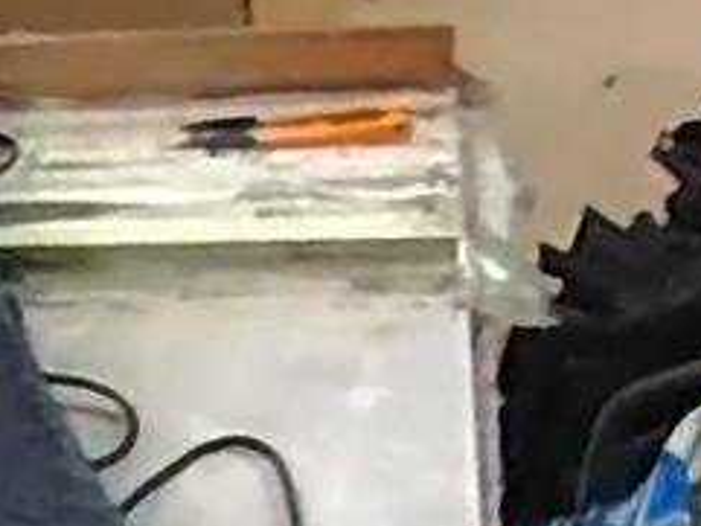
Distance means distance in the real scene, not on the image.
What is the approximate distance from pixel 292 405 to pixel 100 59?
8.47 inches

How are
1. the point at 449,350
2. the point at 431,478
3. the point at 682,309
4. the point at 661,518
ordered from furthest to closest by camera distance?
the point at 682,309 > the point at 449,350 > the point at 431,478 > the point at 661,518

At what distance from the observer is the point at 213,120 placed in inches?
29.76

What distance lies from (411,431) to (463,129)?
7.04 inches

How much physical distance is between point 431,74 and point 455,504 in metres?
0.23

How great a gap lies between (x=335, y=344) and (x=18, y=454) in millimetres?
140

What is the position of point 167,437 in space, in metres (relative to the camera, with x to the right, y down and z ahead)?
(-0.066, 0.063, 0.621)

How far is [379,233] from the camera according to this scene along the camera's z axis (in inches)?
27.45

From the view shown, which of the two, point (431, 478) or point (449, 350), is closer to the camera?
point (431, 478)

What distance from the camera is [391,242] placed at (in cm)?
69.4

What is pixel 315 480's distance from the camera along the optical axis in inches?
23.67

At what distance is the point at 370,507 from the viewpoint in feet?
1.94

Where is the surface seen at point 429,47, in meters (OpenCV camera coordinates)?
(0.035, -0.096, 0.762)

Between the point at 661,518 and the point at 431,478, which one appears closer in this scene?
the point at 661,518

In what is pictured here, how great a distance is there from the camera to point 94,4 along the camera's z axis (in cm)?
161.4

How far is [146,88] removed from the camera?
766mm

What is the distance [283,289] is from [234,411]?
7.1cm

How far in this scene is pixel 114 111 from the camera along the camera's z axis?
2.501 feet

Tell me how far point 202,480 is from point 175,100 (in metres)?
0.23

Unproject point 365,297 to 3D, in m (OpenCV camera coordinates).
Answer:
(0.006, 0.014, 0.682)

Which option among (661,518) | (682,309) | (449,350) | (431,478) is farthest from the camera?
(682,309)

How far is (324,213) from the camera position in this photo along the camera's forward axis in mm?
704
